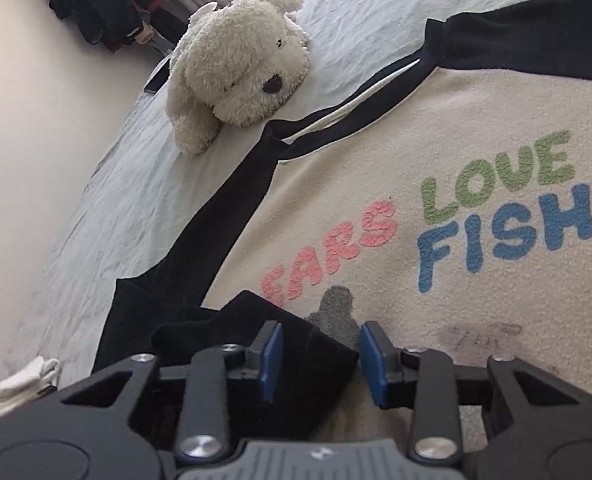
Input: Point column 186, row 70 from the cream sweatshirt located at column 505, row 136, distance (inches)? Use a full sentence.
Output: Measured in 3D, the distance from point column 186, row 70 to the cream sweatshirt located at column 505, row 136 is 12.5in.
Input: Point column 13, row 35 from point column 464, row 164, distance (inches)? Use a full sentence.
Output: Measured in 3D, the distance from point column 13, row 35 to point column 464, row 164 is 96.5in.
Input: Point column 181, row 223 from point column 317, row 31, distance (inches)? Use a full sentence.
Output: Measured in 3D, the distance from point column 181, row 223 to point column 317, row 31 is 11.3in.
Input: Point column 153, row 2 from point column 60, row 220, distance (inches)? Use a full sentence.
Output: Measured in 3D, the distance from point column 153, row 2 to point column 60, row 220 is 54.8in.
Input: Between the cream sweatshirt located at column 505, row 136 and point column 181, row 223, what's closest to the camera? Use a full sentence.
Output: From the camera's viewpoint, the closer of the cream sweatshirt located at column 505, row 136 and point column 181, row 223 is the cream sweatshirt located at column 505, row 136.
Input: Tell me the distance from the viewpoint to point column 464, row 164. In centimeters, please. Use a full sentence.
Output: The z-distance from the camera to point column 464, row 164 is 17.6cm.
